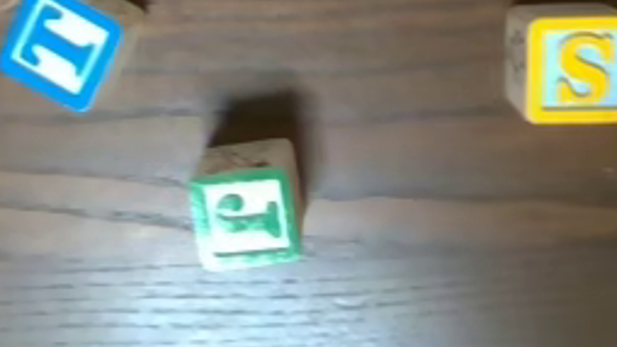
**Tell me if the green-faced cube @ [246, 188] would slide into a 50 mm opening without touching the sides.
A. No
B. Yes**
B

